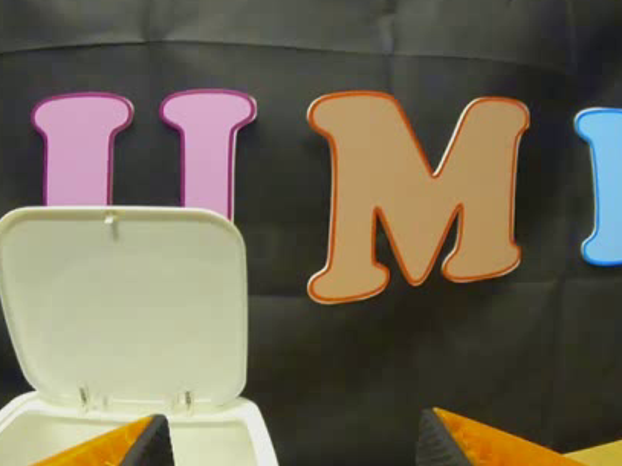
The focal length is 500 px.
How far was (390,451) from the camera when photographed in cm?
66.0

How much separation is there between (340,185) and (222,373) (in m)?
0.307

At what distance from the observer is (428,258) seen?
0.628 meters

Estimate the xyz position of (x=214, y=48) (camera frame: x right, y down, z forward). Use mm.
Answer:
(-125, -271, 577)

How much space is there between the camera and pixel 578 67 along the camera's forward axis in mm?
619

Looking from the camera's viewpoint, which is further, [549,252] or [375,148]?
[549,252]

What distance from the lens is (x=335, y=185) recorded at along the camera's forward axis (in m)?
0.577

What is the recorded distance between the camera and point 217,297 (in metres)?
0.352

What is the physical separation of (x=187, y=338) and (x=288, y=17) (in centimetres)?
48.8

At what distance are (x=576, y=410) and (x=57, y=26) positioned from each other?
1.043 m

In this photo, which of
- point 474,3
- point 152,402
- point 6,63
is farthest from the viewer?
point 474,3

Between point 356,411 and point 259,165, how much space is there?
0.412 m

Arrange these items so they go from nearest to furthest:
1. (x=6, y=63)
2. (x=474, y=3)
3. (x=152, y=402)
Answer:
(x=152, y=402)
(x=6, y=63)
(x=474, y=3)

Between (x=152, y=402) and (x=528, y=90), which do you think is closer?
(x=152, y=402)

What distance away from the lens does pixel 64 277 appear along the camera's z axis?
32.5 cm

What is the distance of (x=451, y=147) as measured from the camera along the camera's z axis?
60.7 centimetres

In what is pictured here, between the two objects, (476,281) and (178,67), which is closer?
(178,67)

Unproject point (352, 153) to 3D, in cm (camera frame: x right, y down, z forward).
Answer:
(5.0, -10.7, 56.8)

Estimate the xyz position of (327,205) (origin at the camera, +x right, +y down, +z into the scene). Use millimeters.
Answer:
(21, -38, 598)

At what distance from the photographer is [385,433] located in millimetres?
655

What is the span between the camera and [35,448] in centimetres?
29.9

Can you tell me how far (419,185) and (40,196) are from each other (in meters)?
0.503

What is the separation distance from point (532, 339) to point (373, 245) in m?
0.304
